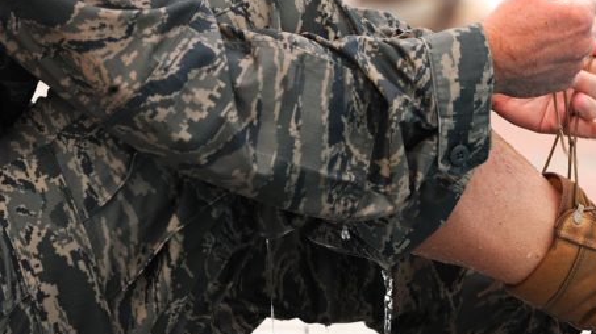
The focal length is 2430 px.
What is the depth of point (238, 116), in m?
1.925
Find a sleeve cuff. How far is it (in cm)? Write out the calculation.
Pixel: (462, 96)
Opposite edges: (461, 28), (465, 175)
Apparent size = √((465 - 461)² + (175 - 28)²) = 147 px
Physical size ≈ 11.9 cm
Depth = focal length · physical size / apparent size = 2430 · 11.9 / 147 = 196.7 cm
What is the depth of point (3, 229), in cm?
193.6
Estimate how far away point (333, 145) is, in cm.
195.0
